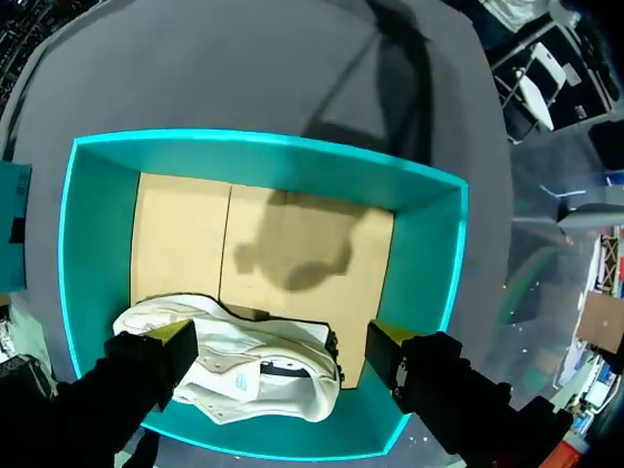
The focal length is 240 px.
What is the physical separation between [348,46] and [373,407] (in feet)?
1.76

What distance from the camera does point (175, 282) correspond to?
272 millimetres

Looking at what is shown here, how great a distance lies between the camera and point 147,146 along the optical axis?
16.0 centimetres

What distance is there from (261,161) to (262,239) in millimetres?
117

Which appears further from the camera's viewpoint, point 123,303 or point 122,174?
point 123,303

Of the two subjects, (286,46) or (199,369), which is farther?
(286,46)

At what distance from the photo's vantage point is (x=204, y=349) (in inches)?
7.36

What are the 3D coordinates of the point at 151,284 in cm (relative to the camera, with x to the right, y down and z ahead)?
(-22.2, 6.9, 26.8)

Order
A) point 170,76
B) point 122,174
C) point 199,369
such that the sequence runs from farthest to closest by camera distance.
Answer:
point 170,76 > point 122,174 > point 199,369

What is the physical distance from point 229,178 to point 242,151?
0.315ft

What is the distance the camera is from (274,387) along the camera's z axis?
235 millimetres

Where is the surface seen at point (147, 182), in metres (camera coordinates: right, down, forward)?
(-0.225, -0.073, 0.265)

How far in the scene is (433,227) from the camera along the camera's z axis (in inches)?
8.28

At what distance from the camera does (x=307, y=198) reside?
28.9 cm

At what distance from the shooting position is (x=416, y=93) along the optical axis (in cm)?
31.4

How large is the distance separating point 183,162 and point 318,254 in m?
0.19

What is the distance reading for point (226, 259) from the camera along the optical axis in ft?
0.92

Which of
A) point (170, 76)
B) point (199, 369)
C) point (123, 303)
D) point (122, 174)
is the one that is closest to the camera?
point (199, 369)

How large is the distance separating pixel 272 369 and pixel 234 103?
13.83 inches

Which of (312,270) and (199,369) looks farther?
(312,270)

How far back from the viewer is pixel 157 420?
15.5 cm

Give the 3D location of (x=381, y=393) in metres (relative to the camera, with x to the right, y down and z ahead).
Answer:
(0.089, 0.193, 0.232)

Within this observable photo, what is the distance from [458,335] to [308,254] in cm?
30.4
